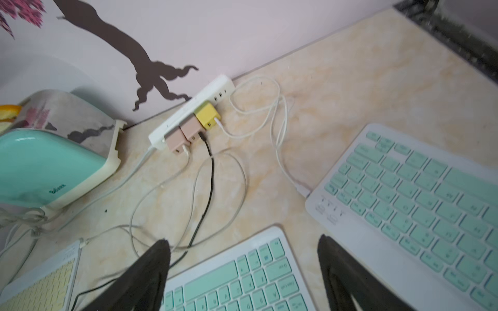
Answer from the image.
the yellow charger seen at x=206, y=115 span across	4 centimetres
